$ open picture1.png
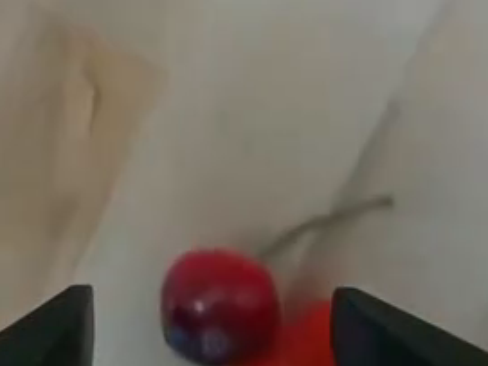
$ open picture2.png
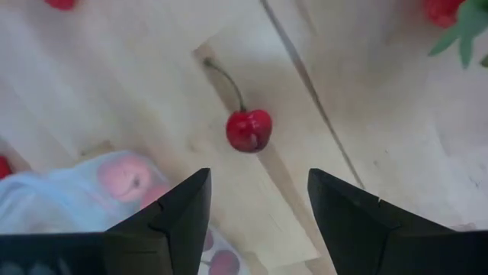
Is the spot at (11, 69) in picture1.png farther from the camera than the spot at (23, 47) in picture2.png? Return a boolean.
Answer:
false
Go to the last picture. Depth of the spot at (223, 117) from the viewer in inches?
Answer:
5.6 inches
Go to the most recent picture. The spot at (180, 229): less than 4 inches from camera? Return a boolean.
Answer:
true
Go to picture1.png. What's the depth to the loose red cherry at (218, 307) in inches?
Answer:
4.4 inches
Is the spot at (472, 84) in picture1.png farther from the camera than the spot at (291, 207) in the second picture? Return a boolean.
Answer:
false
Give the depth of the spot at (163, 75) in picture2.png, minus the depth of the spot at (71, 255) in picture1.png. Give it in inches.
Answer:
0.9 inches
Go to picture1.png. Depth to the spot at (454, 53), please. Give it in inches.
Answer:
5.0 inches
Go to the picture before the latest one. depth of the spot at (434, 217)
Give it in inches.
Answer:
5.3 inches
